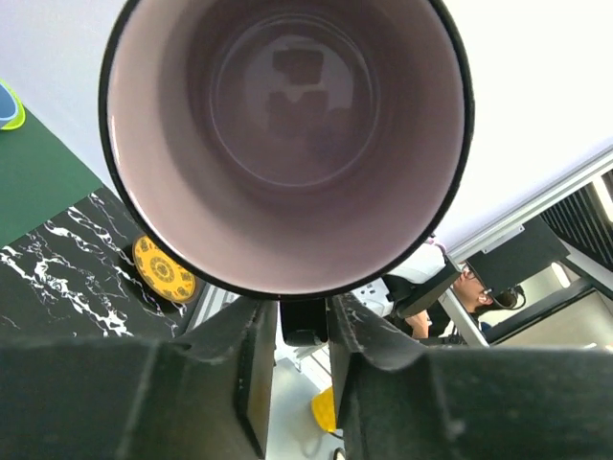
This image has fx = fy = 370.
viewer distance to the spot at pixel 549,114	738 mm.
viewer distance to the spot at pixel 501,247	945 mm.
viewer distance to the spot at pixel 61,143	659 mm.
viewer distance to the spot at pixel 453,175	92 mm.
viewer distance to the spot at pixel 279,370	820 mm.
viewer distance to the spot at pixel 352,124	133 mm.
